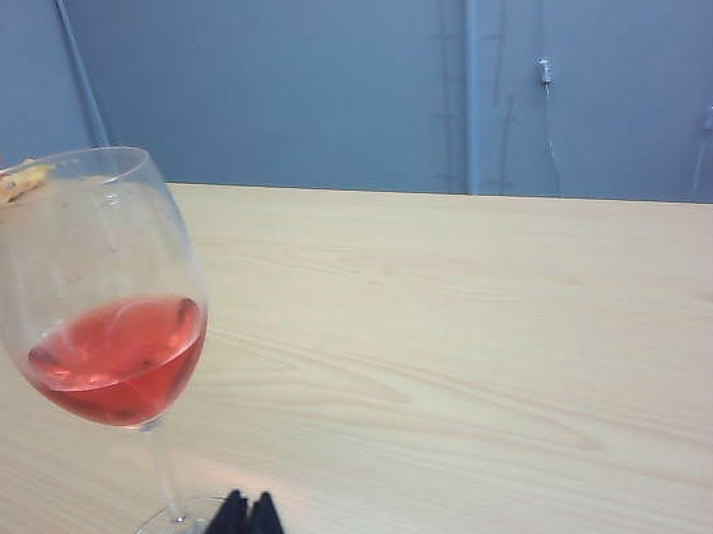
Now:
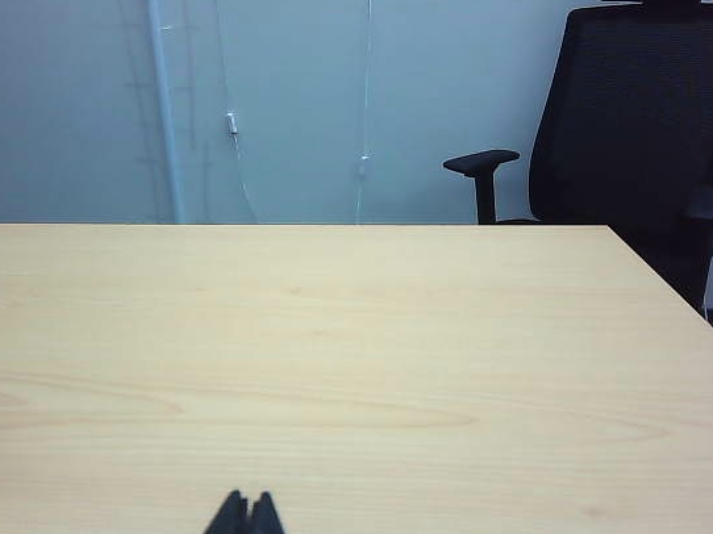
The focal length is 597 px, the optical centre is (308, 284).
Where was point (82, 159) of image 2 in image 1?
[380, 117]
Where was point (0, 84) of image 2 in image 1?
[312, 46]
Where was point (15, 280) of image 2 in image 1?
[364, 254]
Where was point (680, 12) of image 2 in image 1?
out of view
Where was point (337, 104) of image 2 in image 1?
[683, 43]
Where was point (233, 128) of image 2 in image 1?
[546, 77]
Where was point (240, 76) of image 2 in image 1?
[561, 17]
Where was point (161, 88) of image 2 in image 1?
[468, 38]
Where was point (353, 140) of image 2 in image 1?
[700, 86]
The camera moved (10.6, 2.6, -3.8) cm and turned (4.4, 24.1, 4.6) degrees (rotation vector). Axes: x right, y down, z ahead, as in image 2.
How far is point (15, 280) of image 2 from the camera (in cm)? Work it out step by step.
In image 1: (364, 254)
Lens distortion: small
With the camera's turn undone = (364, 254) rotated by (-4.4, -24.1, -4.6) degrees = (105, 306)
Shift in x = 105 - 15 = 90 px
Pixels from centre = 105 - 308 = -203 px
Depth = (focal length × move right - pixels from centre × move ahead) / shift = (597 × 10.6 - (-203) × (-3.8)) / 90 = (6328.2 - 771.4) / 90 = 5556.8 / 90 = 61.7 cm
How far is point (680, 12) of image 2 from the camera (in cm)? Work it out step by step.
In image 1: out of view, so can't triangulate
Depth by eye ≈ 145.7 cm
